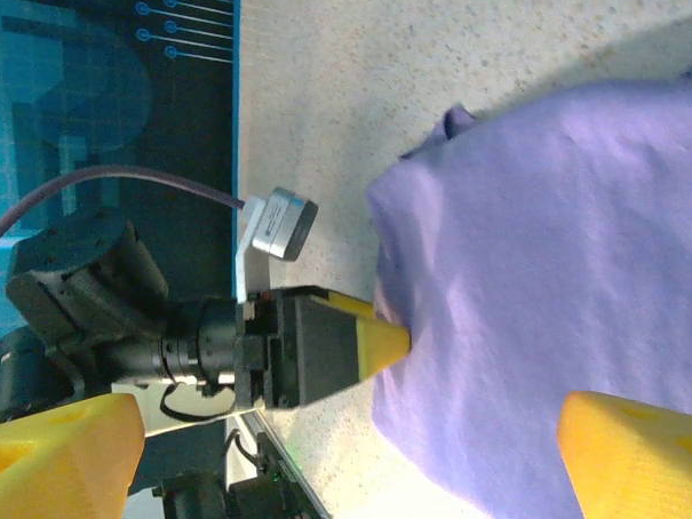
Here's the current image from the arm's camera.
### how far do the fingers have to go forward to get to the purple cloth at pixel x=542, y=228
Estimated 10.5 cm.

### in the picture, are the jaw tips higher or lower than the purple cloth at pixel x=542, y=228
The jaw tips are lower in the picture.

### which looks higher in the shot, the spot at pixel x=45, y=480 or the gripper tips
In the shot, the gripper tips appear higher than the spot at pixel x=45, y=480.

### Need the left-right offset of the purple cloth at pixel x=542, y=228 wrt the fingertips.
Estimate: 8.2 cm to the right.

